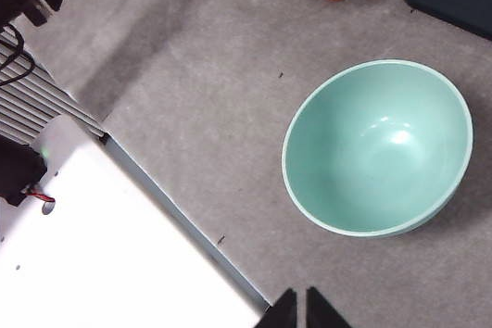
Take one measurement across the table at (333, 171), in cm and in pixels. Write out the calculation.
Real size ~ 25.5 cm
Edges: (263, 290), (426, 16)
Size in pixels = sqrt((426 - 263)**2 + (290 - 16)**2) = 319 px
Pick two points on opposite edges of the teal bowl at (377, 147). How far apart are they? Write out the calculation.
Real size ~ 11.7 cm
Edges: (283, 148), (472, 148)
Size in pixels = 472 - 283 = 189 px
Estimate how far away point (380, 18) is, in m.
0.36
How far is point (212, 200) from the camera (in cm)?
36.6
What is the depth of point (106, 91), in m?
0.47
